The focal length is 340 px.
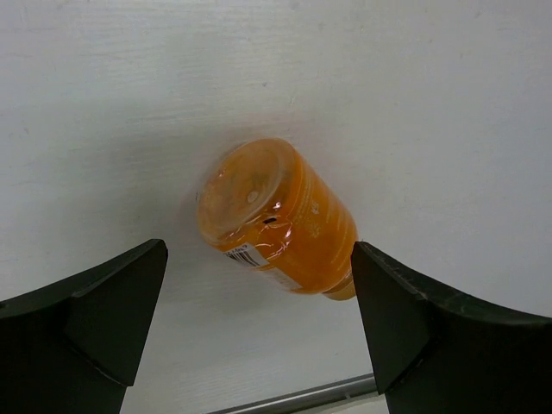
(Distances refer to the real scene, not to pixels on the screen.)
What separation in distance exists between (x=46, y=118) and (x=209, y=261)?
12.6cm

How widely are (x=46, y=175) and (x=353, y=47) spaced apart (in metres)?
0.187

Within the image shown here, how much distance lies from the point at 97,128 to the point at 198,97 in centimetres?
5.7

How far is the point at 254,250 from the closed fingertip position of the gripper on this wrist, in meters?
0.007

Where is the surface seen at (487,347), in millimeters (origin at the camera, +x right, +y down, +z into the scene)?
(36, 23, 55)

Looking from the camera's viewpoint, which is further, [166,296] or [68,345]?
[166,296]

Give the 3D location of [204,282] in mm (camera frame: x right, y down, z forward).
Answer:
(-45, 51, 238)

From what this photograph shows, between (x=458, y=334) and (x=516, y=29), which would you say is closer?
(x=458, y=334)

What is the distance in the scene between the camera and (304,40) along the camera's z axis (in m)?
0.186

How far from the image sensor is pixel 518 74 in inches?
8.79

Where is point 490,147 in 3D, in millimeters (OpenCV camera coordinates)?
(160, -45, 243)

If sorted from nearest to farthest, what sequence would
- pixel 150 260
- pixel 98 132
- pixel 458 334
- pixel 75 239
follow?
pixel 458 334, pixel 150 260, pixel 98 132, pixel 75 239

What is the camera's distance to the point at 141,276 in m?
0.123

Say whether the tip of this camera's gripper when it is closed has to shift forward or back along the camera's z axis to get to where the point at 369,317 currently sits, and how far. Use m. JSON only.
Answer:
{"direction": "back", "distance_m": 0.026}

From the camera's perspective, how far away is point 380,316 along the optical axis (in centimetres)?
11.1

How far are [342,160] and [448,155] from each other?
80 millimetres

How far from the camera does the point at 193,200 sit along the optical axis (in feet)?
0.692

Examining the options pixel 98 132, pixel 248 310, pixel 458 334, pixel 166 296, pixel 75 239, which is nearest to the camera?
pixel 458 334

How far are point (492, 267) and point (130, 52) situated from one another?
12.80 inches

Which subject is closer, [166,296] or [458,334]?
[458,334]

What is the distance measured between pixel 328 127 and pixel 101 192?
0.464 ft

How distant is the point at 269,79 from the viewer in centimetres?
19.1

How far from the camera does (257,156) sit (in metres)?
0.169

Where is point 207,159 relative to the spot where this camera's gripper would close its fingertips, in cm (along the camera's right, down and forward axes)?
(-3.2, -4.7, 5.3)

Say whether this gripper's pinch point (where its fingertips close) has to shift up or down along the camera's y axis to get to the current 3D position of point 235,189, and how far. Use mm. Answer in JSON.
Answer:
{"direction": "up", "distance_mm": 27}

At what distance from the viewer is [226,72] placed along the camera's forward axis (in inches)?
7.26

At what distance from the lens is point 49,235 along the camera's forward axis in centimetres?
20.1
